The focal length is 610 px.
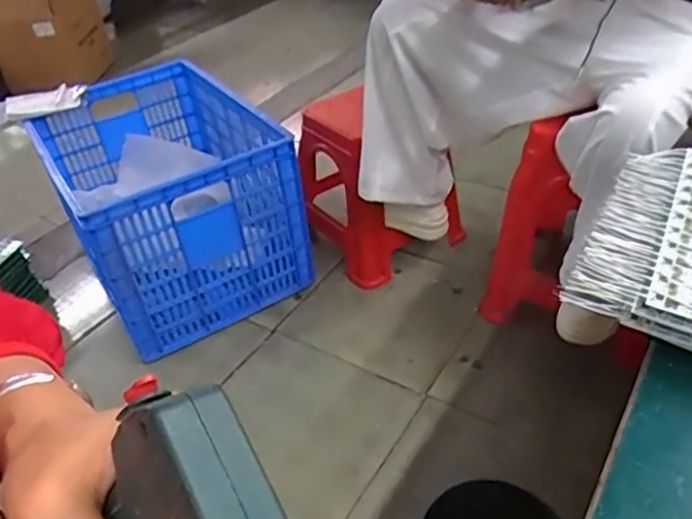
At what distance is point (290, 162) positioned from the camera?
4.432 ft

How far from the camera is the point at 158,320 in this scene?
1.336m

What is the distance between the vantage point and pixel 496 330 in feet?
4.307

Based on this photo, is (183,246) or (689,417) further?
(183,246)

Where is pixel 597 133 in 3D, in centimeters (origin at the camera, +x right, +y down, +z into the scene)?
(35.0, -17.5, 85.0)

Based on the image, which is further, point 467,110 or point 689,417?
point 467,110

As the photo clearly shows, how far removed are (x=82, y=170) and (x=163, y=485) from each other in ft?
5.453

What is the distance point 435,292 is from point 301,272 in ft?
1.093

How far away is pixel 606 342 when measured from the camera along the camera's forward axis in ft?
3.551

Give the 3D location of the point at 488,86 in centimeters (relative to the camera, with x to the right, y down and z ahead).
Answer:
(24.8, -30.2, 106.3)

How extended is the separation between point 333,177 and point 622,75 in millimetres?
751

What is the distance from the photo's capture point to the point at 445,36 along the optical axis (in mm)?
1009

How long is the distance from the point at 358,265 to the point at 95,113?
83.2 cm

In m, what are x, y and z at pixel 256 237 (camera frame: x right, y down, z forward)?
(-0.208, -0.051, 1.410)

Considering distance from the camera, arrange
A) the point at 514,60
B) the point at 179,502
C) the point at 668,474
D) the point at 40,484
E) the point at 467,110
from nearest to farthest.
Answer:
1. the point at 179,502
2. the point at 40,484
3. the point at 668,474
4. the point at 514,60
5. the point at 467,110

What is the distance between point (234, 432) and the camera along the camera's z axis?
0.194 meters

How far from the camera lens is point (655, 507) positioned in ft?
0.991

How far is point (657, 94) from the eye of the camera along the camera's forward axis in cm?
75.6

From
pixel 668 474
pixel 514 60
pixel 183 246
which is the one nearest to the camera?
pixel 668 474

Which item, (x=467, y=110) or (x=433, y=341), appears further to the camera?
(x=433, y=341)

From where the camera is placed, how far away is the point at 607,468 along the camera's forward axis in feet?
1.065

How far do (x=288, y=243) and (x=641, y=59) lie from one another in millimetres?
839

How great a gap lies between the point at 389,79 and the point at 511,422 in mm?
719
